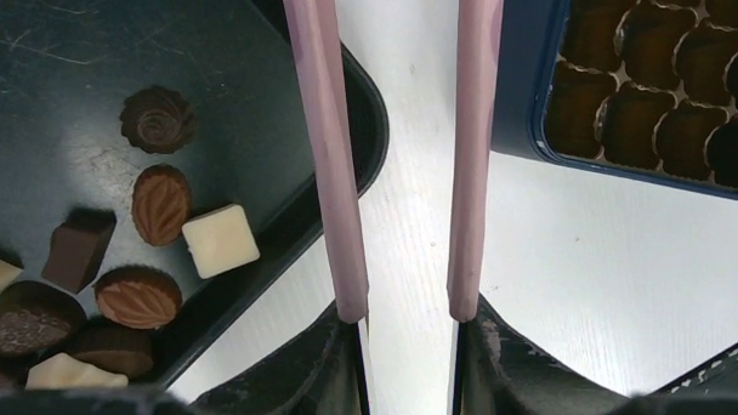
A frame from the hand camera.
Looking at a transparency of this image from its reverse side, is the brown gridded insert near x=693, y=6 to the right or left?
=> left
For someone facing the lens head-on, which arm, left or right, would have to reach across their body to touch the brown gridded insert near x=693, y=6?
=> right
